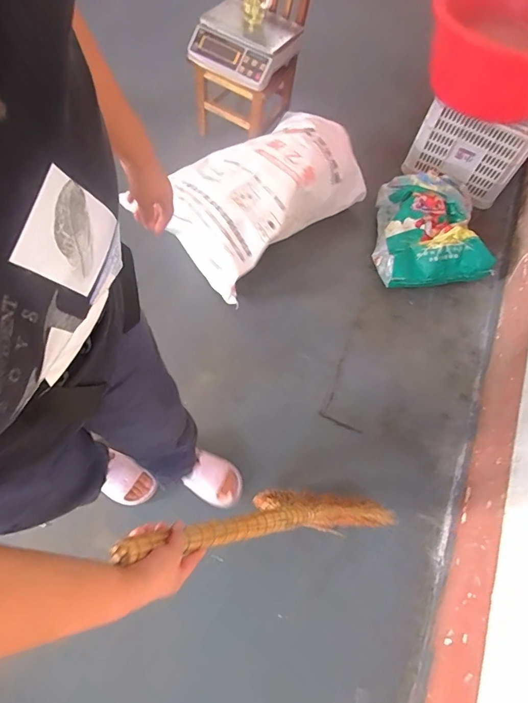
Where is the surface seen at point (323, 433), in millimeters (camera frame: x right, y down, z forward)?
(180, 250, 1219)

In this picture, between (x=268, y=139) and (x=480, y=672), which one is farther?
(x=268, y=139)

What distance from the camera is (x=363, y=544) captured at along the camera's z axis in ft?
3.525

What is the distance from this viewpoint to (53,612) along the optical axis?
13.67 inches

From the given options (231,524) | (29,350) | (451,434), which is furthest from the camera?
(451,434)

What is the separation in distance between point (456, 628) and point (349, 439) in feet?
1.661

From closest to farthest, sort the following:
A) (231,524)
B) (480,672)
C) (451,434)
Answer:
(231,524) → (480,672) → (451,434)

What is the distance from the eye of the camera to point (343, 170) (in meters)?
1.440

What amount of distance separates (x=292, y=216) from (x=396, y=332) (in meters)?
0.561

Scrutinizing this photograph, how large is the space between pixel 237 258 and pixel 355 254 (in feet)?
1.751

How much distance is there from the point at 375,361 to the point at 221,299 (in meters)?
0.569

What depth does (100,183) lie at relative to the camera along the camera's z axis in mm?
231

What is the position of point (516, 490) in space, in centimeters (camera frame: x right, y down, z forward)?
(57.0, 31.5, 91.0)

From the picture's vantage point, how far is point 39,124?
18.8cm

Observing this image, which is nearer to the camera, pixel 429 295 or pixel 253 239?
pixel 253 239

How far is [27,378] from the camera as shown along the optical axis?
0.217 meters

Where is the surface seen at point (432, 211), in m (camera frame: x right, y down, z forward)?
(0.624, -0.518, 1.486)

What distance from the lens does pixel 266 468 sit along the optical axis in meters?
1.133

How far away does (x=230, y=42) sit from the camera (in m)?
1.407

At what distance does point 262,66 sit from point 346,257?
2.445 feet

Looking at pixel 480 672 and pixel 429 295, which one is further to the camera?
pixel 429 295

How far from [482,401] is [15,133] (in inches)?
54.40

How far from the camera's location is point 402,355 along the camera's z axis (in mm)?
1405
